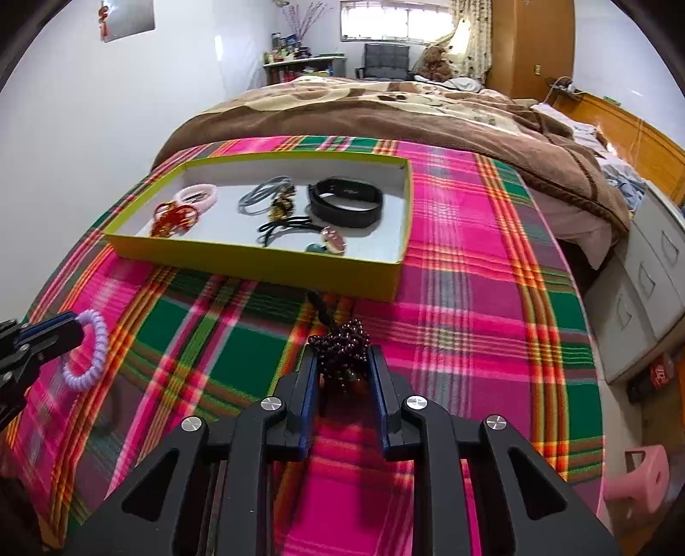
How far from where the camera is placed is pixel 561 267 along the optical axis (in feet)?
0.554

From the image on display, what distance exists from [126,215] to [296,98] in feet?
2.724

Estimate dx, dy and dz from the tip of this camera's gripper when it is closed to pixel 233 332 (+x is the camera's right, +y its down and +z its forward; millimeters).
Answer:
(-64, -9, 17)

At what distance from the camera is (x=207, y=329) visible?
0.484 feet

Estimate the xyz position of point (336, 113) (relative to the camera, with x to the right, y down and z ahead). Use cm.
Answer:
(-1.3, -52.0, 66.4)

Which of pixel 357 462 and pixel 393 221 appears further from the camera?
pixel 393 221

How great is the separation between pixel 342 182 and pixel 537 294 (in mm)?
184

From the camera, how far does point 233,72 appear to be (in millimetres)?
1520

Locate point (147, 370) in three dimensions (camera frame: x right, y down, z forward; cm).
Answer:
(-12.2, 5.3, 12.8)

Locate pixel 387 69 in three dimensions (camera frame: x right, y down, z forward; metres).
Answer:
(0.448, -2.093, 1.859)

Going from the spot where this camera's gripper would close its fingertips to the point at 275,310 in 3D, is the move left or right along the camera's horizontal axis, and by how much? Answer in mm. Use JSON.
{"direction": "left", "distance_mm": 40}

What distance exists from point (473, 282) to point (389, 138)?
567 mm

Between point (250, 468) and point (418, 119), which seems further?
point (418, 119)

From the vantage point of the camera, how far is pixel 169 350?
0.137m

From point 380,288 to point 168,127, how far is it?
1.854m

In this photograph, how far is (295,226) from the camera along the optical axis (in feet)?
0.659

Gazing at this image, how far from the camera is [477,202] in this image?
0.758 feet

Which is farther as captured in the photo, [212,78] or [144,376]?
[212,78]

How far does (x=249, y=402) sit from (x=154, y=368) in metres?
0.071

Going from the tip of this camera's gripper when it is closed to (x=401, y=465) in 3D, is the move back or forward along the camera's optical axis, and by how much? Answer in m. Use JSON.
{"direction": "back", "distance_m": 0.032}

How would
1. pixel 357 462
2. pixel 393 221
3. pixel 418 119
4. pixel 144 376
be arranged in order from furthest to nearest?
pixel 418 119, pixel 393 221, pixel 144 376, pixel 357 462

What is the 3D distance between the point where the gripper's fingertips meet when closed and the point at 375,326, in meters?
0.029

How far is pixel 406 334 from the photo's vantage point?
0.142 meters

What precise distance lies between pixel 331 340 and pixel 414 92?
134.1 cm

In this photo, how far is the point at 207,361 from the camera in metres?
0.134

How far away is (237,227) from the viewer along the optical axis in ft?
0.691

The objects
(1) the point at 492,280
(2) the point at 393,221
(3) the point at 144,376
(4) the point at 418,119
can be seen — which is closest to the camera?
(3) the point at 144,376
